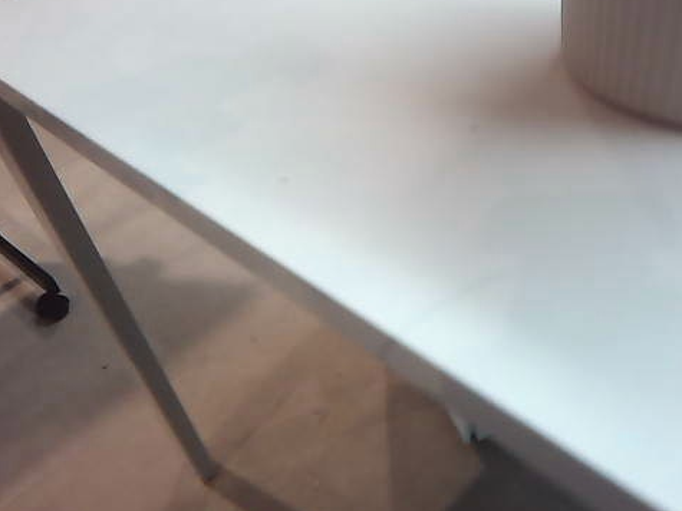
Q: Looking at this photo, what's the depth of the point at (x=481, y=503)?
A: That's 98.5 cm.
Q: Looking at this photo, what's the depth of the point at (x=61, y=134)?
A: That's 47.3 cm.
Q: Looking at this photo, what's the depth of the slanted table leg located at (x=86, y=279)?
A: That's 80.5 cm.
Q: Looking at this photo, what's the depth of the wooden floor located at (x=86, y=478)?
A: That's 114.7 cm.
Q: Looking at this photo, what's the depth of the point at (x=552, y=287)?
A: That's 26.4 cm.
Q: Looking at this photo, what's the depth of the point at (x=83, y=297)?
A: That's 151.0 cm.
